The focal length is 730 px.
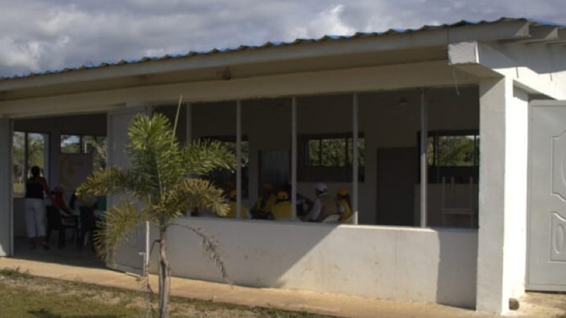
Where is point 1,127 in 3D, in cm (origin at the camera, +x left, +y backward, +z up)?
(455, -1159, 52)

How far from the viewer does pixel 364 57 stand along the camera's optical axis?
748 centimetres

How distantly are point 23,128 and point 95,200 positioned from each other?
3.51 metres

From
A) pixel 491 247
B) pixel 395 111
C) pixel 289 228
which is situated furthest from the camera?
pixel 395 111

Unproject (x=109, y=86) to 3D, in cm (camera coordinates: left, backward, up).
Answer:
(237, -982, 99)

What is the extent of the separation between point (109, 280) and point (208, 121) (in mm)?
4142

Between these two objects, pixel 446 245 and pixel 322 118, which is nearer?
pixel 446 245

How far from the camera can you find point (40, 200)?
1240 cm

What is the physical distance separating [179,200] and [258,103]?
24.1 ft

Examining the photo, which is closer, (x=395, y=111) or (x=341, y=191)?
(x=341, y=191)

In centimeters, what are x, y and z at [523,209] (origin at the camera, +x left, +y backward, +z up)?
(-257, -796, -54)

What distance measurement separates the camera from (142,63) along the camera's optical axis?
8.39 metres

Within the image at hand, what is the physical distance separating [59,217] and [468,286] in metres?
8.43

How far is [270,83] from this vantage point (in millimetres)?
8540

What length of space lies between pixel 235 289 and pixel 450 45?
383 centimetres

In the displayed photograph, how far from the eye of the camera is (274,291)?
838 cm

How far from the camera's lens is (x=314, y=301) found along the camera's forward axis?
781 centimetres

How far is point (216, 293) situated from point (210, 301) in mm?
459

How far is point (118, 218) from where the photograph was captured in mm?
5256

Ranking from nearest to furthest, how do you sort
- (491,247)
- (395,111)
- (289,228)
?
1. (491,247)
2. (289,228)
3. (395,111)

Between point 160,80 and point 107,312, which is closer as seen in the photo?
point 107,312

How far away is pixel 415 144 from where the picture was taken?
38.1 feet

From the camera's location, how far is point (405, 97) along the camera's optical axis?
11.3 metres
